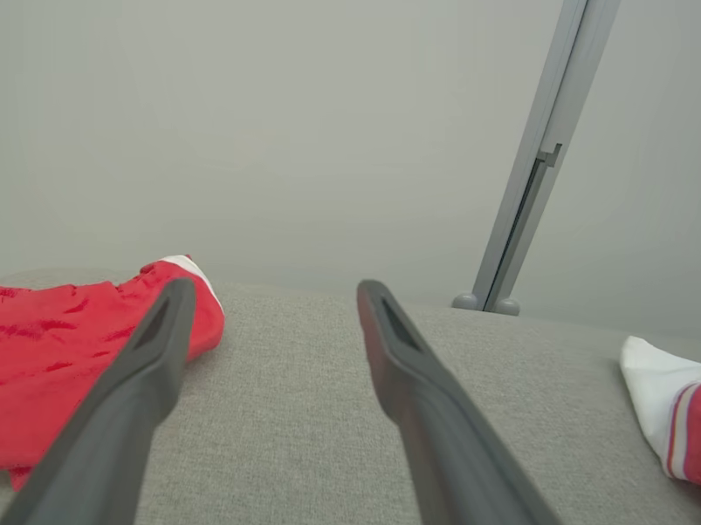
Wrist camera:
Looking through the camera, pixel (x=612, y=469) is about 27.1 centimetres away.
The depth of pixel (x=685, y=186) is 68.3 centimetres.
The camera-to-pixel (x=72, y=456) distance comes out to 5.6 centimetres.
